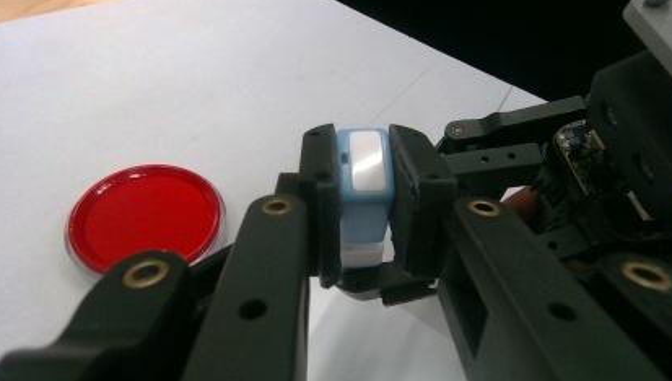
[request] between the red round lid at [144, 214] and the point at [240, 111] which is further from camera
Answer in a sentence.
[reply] Seen from the camera, of the red round lid at [144, 214] and the point at [240, 111] the further one is the point at [240, 111].
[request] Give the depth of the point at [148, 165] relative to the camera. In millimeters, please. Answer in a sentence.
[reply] The distance from the camera to the point at [148, 165] comes out to 213 millimeters.
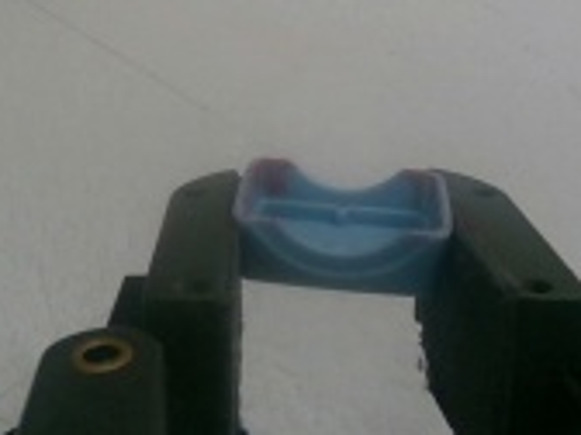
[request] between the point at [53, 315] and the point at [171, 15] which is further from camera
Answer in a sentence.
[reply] Seen from the camera, of the point at [53, 315] and the point at [171, 15] the further one is the point at [171, 15].
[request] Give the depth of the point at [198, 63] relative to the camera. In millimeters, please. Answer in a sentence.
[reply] The distance from the camera to the point at [198, 63] comes out to 215 millimeters.
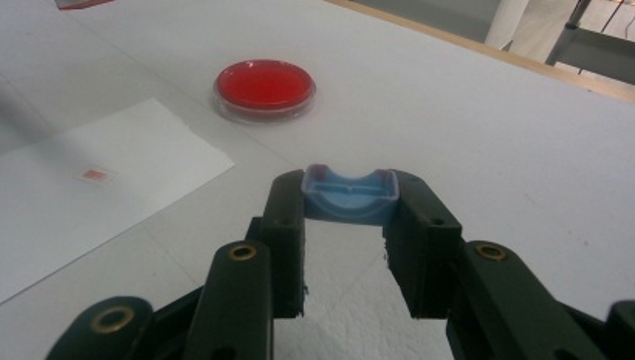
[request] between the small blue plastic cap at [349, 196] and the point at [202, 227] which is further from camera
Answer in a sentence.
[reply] Seen from the camera, of the small blue plastic cap at [349, 196] and the point at [202, 227] the further one is the point at [202, 227].
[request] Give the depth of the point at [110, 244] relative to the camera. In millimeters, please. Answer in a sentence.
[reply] The distance from the camera to the point at [110, 244] comes out to 164 millimeters.
